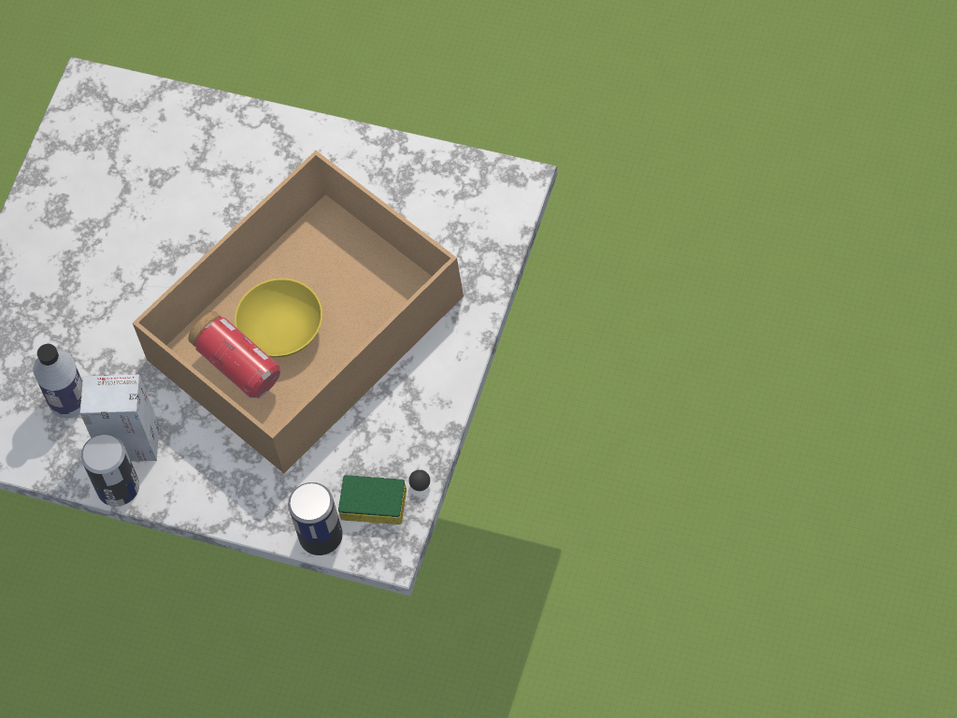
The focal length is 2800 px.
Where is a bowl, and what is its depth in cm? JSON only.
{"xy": [279, 316], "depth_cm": 433.9}
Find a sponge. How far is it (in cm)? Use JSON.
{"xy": [372, 499], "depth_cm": 414.9}
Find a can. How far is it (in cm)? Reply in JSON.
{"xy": [315, 518], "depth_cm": 404.4}
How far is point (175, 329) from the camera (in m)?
4.326
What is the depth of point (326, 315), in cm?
433.8
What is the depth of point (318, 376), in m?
4.289
